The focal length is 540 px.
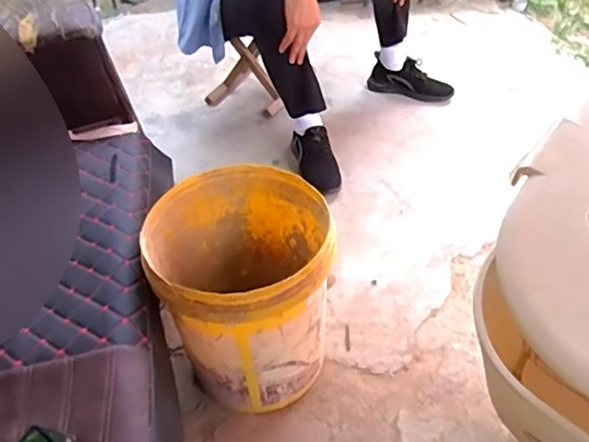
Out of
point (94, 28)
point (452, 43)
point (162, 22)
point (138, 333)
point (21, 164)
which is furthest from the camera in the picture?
point (162, 22)

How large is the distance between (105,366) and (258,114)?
1.164 metres

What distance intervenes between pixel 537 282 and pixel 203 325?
0.563 m

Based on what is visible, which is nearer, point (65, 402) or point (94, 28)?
point (65, 402)

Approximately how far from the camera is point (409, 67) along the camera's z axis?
1.737 m

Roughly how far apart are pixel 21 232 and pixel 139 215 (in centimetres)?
76.1

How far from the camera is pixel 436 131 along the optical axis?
164.2cm

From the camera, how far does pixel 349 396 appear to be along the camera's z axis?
101.7 cm

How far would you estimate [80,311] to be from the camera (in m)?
0.809

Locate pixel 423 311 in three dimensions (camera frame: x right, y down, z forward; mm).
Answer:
(273, 192, 1140)

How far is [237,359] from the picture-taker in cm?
88.0

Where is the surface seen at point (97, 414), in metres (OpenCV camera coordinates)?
(-0.247, 0.242, 0.674)

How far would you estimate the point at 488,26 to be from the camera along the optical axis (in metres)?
2.173

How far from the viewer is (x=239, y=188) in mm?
995

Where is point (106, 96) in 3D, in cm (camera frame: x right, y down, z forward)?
(-40.6, -26.9, 116.6)

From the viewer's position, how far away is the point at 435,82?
1.734 m

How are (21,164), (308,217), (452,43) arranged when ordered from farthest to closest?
(452,43) → (21,164) → (308,217)

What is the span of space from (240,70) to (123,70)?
1.811ft

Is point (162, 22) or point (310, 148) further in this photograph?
point (162, 22)

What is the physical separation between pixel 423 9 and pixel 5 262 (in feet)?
6.127

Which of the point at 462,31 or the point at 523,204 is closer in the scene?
the point at 523,204

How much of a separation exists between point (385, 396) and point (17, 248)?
44.36 inches

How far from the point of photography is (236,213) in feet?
3.402
